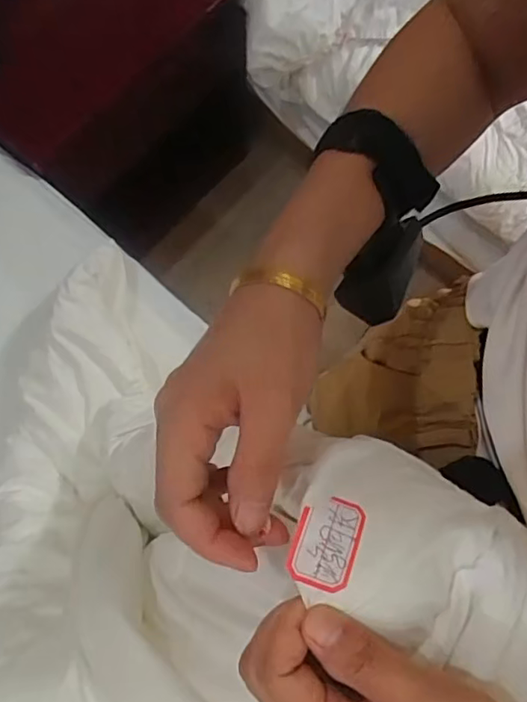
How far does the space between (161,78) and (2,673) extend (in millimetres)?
1070

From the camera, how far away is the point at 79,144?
1248 mm

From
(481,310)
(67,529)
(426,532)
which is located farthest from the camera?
(67,529)

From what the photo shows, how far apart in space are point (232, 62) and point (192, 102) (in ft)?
0.413

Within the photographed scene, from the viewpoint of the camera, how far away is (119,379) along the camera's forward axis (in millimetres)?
731

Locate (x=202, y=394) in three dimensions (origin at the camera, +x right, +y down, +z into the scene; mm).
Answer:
(-23, 17, 204)

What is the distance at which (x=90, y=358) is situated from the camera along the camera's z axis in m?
0.729

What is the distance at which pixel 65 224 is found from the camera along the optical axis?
860mm

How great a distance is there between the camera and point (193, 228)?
1431mm

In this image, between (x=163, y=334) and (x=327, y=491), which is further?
(x=163, y=334)

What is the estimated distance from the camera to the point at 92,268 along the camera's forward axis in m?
0.758

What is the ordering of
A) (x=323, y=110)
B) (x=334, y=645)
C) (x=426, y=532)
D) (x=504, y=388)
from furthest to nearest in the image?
(x=323, y=110) → (x=504, y=388) → (x=426, y=532) → (x=334, y=645)

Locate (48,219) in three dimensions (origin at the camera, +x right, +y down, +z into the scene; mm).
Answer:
(-338, -206, 873)

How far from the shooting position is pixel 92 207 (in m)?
1.410

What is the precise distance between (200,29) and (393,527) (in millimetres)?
1084

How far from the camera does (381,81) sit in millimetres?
308

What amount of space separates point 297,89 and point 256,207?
45.1 centimetres

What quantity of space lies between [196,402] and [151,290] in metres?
0.647

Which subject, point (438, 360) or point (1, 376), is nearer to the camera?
point (438, 360)

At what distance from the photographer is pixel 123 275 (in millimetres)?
801

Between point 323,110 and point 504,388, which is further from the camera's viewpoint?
point 323,110

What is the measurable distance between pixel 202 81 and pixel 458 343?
102.8cm

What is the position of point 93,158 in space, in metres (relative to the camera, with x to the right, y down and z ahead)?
(-0.395, -0.445, 1.295)
